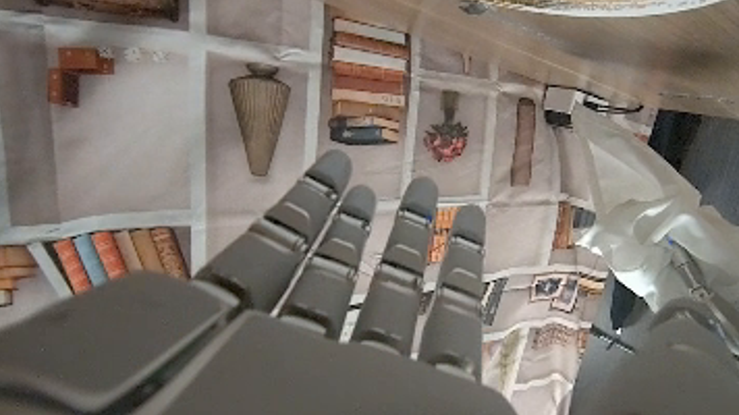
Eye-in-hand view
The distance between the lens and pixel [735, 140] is 1.915 m.
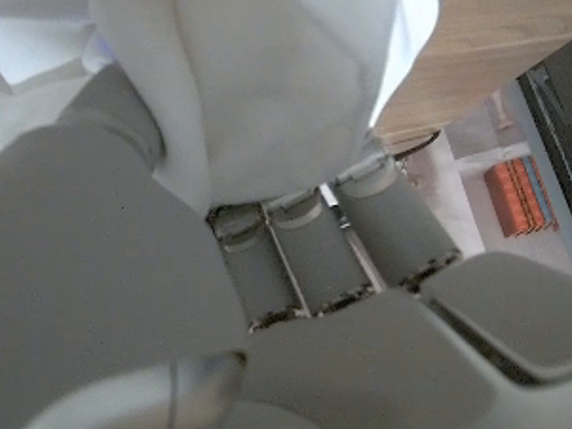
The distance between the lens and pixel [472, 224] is 0.721 m.
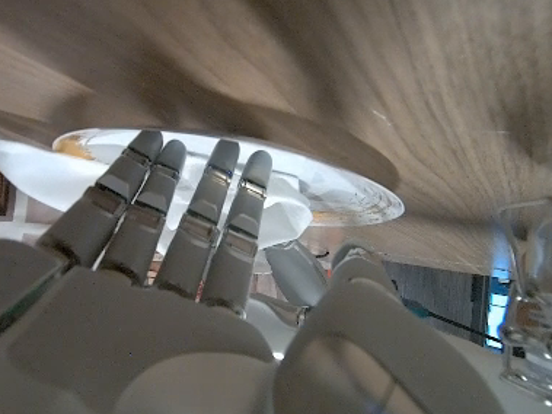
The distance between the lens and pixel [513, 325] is 0.141 m.
